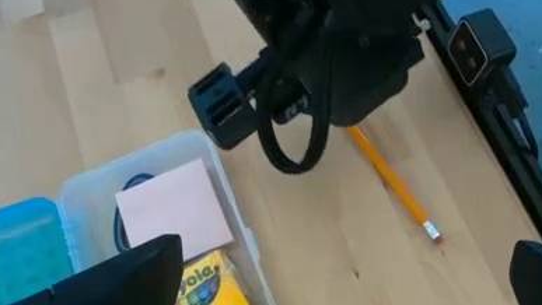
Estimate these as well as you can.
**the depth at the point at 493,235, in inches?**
13.5

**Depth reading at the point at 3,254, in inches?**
15.3

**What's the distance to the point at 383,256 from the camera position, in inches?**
13.7

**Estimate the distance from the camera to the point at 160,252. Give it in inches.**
3.7

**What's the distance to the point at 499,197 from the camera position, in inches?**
13.9

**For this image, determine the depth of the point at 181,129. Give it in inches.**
16.4

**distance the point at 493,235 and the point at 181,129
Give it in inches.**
11.0

